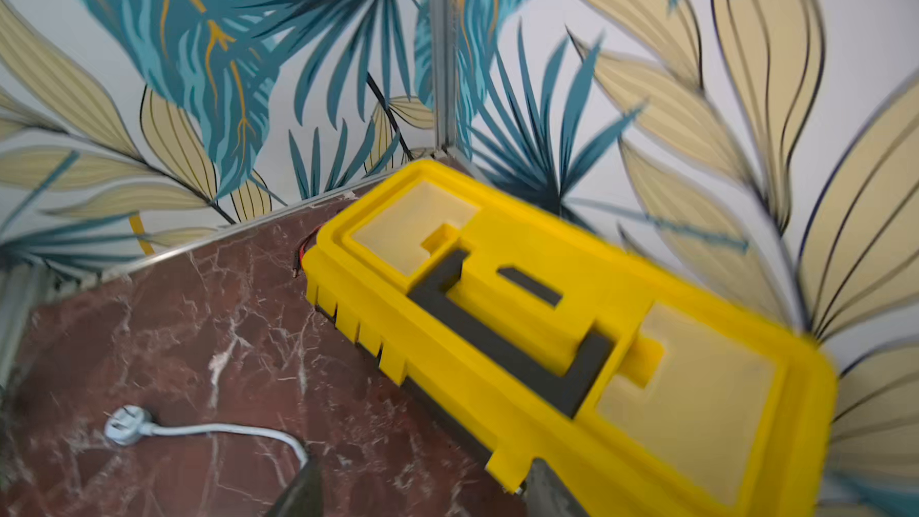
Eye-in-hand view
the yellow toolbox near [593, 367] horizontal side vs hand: Right
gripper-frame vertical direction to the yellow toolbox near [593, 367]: Down
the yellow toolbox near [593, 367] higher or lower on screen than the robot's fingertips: Higher
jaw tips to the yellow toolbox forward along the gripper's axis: 0.11 m
